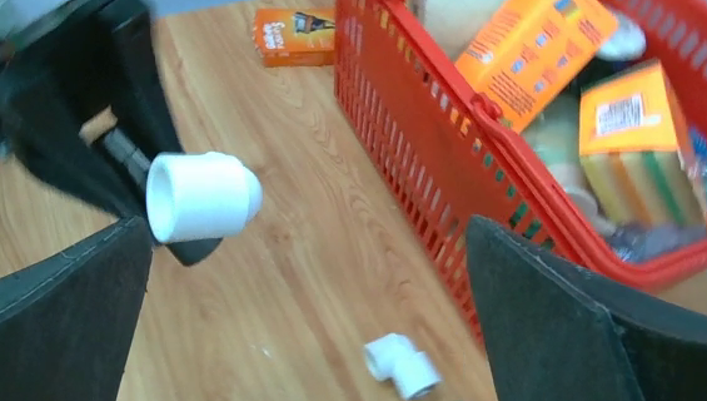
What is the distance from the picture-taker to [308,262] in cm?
55.7

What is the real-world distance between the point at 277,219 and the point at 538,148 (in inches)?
10.71

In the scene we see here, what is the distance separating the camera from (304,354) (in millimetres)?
502

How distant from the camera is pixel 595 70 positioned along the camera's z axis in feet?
1.77

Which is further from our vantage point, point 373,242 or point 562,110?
point 373,242

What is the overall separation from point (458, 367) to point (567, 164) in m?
0.21

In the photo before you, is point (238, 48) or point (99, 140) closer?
point (99, 140)

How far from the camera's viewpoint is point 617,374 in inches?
3.24

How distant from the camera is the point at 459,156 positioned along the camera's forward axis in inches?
17.59

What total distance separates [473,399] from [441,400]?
3.1 cm

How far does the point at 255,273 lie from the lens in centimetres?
53.9

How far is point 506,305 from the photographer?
12.6 centimetres

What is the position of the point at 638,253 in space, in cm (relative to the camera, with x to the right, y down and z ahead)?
(22.3, 4.1, 44.3)

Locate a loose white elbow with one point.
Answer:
(402,364)

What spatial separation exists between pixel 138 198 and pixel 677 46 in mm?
543

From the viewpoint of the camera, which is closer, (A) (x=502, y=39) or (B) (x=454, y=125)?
(B) (x=454, y=125)

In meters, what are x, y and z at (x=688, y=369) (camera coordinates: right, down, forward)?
(0.039, 0.020, 0.067)

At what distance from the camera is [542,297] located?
0.11 metres
